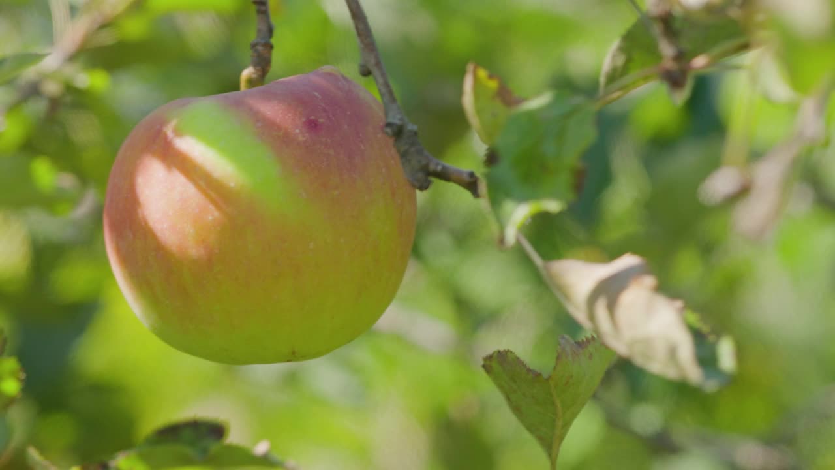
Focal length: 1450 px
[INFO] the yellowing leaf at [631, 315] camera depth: 0.337 m.
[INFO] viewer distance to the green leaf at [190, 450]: 0.372 m.
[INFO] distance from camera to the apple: 0.329 m.
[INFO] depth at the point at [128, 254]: 0.341 m.
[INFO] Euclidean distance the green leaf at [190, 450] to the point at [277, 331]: 0.054 m.
